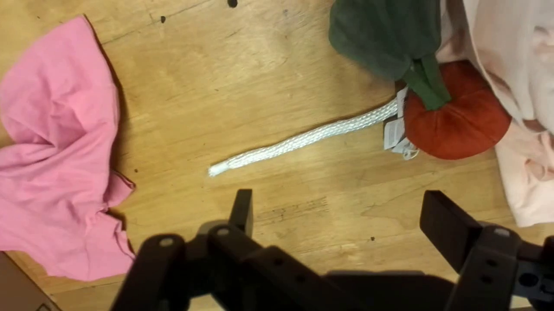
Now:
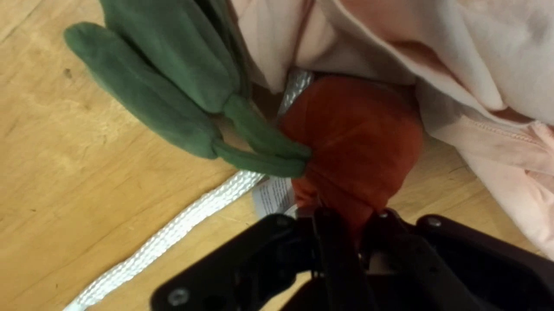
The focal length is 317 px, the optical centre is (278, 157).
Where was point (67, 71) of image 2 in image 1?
[285, 10]
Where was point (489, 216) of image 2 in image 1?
[491, 185]
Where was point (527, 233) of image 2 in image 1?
[510, 201]
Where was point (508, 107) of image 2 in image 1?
[534, 118]
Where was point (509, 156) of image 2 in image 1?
[520, 149]
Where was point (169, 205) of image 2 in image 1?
[303, 115]
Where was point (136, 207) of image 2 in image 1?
[282, 109]
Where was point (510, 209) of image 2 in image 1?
[506, 183]
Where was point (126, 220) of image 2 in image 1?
[271, 115]
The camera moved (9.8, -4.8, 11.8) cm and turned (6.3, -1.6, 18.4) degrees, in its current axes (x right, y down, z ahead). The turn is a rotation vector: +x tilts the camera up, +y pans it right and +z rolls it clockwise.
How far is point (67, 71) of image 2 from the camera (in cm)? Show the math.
In image 1: (285, 10)
Lens distortion: small
With the camera's turn undone = (285, 10) rotated by (-6.3, 1.6, -18.4) degrees = (254, 54)
Parallax in x = 254 - 67 = 187 px
Pixels from centre = 254 - 278 = -24 px
Depth = (focal length * move right - pixels from centre * move ahead) / parallax = (317 * 9.8 - (-24) * 11.8) / 187 = (3106.6 - (-283.2)) / 187 = 3389.8 / 187 = 18.1 cm
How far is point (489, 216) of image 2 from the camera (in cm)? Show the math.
In image 1: (491, 185)
Lens distortion: small
With the camera's turn undone = (491, 185) rotated by (-6.3, 1.6, -18.4) degrees = (508, 149)
Parallax in y = 149 - 216 = -67 px
Pixels from centre = 149 - 157 = -8 px
Depth = (focal length * move down - pixels from centre * move ahead) / parallax = (317 * (-4.8) - (-8) * 11.8) / (-67) = (-1521.6 - (-94.4)) / (-67) = -1427.2 / (-67) = 21.3 cm
